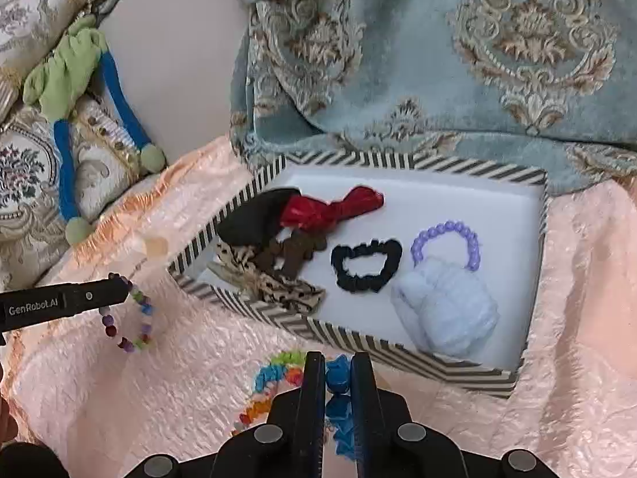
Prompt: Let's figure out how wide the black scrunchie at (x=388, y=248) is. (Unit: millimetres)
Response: Maybe 57 millimeters.

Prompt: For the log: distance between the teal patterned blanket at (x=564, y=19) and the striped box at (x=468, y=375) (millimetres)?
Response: Roughly 409 millimeters in a straight line.

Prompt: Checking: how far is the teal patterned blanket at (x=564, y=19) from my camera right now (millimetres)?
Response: Approximately 263 millimeters.

